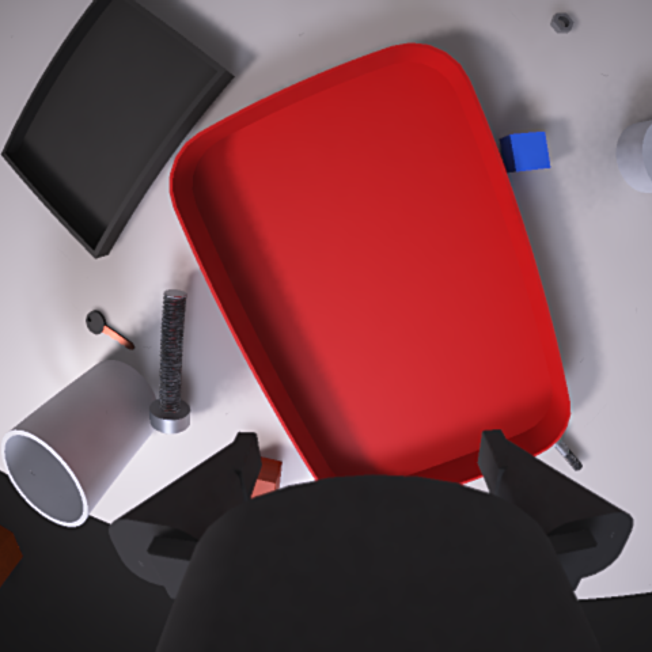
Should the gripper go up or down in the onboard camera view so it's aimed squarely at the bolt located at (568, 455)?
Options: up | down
down
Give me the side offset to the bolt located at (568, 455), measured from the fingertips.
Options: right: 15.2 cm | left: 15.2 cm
right: 15.2 cm
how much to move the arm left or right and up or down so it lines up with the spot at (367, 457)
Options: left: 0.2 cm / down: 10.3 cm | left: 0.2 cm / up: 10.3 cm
left: 0.2 cm / down: 10.3 cm
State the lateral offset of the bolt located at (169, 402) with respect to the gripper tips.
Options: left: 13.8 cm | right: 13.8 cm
left: 13.8 cm
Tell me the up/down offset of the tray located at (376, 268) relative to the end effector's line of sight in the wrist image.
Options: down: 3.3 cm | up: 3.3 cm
up: 3.3 cm
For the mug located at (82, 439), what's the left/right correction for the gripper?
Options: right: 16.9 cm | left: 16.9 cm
left: 16.9 cm
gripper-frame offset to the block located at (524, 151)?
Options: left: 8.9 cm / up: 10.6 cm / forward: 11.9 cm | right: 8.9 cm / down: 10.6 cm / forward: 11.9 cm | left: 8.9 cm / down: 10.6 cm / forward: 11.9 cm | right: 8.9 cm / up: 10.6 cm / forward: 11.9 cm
right: 8.9 cm / up: 10.6 cm / forward: 11.9 cm
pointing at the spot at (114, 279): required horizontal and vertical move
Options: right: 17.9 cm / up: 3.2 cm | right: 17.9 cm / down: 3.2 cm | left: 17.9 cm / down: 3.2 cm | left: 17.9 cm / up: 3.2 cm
left: 17.9 cm / up: 3.2 cm
